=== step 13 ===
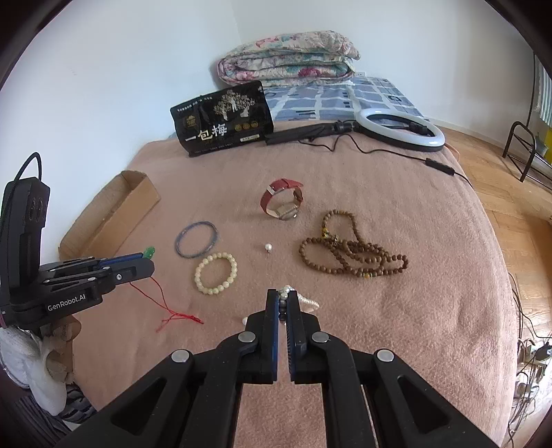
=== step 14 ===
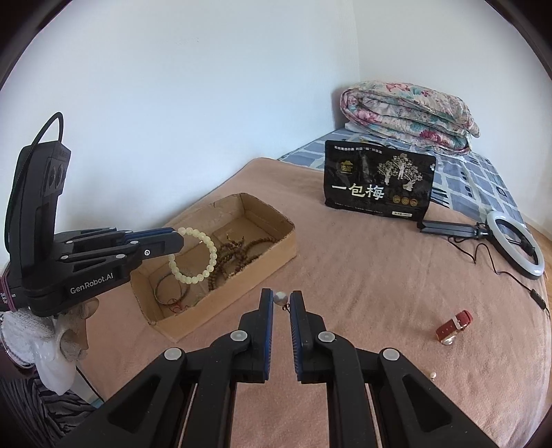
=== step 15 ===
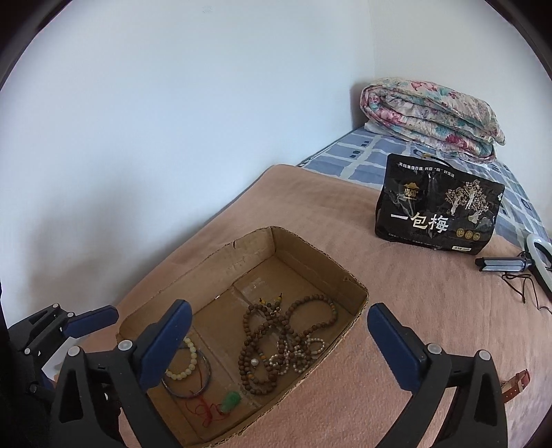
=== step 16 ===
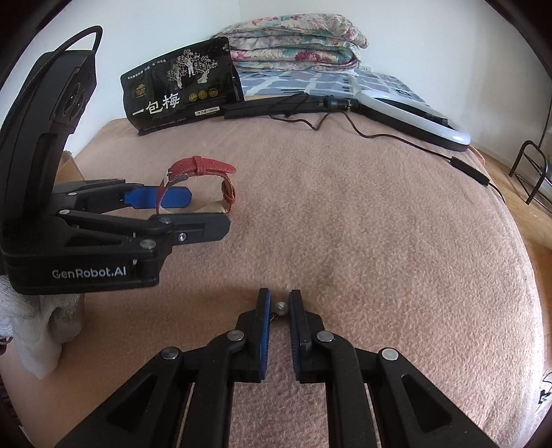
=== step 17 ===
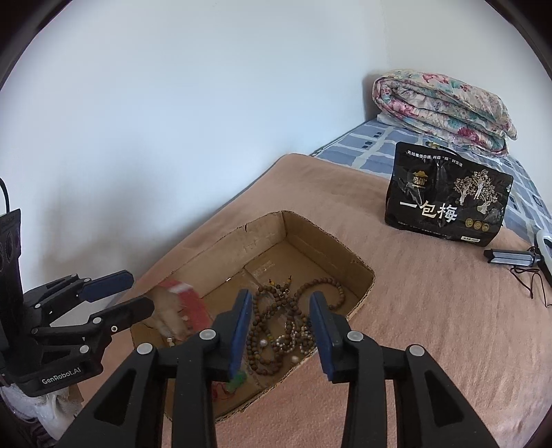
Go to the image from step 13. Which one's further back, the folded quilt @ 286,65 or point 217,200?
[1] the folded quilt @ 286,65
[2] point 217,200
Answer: [1]
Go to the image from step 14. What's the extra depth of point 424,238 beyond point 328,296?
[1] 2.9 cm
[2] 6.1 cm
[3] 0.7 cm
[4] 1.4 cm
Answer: [2]
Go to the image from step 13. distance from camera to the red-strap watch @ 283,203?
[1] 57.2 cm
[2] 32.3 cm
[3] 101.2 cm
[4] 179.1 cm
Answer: [2]
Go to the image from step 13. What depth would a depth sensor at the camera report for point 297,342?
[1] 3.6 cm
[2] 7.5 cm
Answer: [2]
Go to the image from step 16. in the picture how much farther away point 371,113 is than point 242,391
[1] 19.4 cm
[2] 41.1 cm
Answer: [1]
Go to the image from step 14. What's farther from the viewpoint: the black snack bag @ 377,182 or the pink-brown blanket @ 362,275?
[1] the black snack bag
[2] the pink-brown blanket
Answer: [1]
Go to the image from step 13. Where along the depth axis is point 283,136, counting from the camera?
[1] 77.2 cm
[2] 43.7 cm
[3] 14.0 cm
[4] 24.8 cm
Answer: [2]
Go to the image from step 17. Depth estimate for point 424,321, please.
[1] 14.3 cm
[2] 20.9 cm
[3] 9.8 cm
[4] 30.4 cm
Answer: [2]
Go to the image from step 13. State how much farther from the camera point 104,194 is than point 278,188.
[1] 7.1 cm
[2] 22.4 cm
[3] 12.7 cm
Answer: [3]
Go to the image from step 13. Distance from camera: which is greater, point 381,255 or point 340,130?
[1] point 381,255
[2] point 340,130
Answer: [2]
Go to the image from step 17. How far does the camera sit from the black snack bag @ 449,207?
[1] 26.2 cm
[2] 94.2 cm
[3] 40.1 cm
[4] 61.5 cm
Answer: [1]
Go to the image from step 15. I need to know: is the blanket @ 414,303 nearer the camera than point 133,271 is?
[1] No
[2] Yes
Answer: [2]
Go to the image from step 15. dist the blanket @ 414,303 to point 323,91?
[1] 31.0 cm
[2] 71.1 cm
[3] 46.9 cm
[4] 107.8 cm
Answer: [2]
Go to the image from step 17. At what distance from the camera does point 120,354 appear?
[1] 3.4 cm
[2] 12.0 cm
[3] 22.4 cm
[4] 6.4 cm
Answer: [3]
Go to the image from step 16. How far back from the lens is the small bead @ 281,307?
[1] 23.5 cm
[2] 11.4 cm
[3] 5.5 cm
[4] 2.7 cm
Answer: [2]
